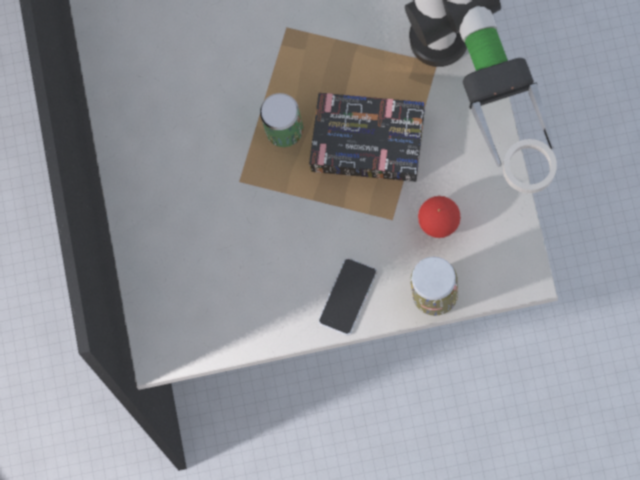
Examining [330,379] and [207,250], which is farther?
[330,379]

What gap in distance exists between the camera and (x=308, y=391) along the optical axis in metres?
4.68

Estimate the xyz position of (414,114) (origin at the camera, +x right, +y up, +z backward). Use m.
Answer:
(0.180, 0.239, -3.912)

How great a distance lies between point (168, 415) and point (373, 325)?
0.81 m

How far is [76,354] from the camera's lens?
4746 mm

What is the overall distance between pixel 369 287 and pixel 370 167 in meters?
0.23

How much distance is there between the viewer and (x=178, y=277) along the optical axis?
12.844 ft

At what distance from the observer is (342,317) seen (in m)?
3.86

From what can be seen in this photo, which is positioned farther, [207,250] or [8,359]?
[8,359]

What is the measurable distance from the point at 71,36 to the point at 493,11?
920 millimetres

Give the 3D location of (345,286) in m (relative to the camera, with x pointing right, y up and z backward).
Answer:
(0.048, -0.088, -3.875)

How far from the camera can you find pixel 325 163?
389.9 centimetres

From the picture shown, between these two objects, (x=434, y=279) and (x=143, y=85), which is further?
(x=143, y=85)

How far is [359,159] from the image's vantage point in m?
3.90

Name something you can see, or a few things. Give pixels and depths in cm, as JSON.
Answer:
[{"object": "jar", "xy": [434, 286], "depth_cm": 374.3}, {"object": "can", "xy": [281, 120], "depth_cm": 386.9}]

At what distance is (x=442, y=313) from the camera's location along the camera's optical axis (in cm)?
383.9

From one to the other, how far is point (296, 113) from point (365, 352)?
0.97 meters

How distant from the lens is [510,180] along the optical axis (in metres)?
3.74
